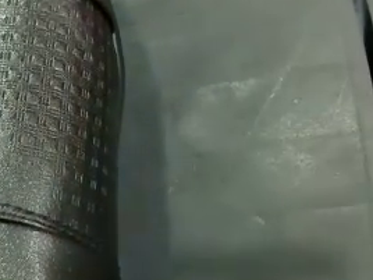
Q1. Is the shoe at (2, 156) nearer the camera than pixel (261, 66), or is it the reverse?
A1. the shoe at (2, 156)

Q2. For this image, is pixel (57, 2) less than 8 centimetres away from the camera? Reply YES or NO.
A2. NO

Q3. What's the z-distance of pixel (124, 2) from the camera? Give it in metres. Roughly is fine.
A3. 0.27 metres

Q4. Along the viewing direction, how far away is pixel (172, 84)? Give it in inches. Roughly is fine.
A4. 10 inches

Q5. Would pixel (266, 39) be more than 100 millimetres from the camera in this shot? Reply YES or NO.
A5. YES

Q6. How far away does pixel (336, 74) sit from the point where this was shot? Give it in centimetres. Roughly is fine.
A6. 24 centimetres

